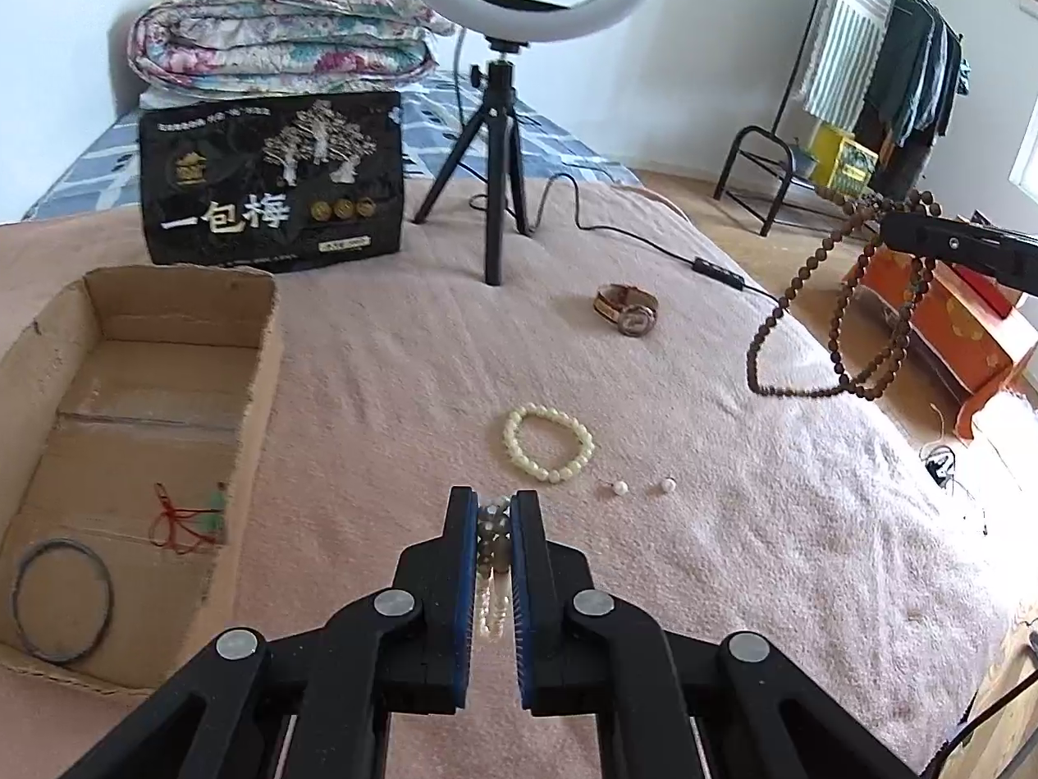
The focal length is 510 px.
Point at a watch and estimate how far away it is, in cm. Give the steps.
Location: (628, 310)
Edge pixels: (596, 295), (656, 321)
Apparent size = sqrt((656 - 596)^2 + (321 - 295)^2) = 65 px
Physical size ≈ 5.9 cm
Distance = focal length * physical size / apparent size = 510 * 5.9 / 65 = 46.3 cm
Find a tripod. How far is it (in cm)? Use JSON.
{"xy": [497, 138], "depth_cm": 42.0}
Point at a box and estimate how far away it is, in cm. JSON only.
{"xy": [102, 450], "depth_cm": 24.0}
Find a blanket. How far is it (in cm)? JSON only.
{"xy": [364, 368], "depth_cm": 34.4}
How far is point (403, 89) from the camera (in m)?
1.085
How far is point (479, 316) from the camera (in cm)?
41.4
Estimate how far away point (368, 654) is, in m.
0.065
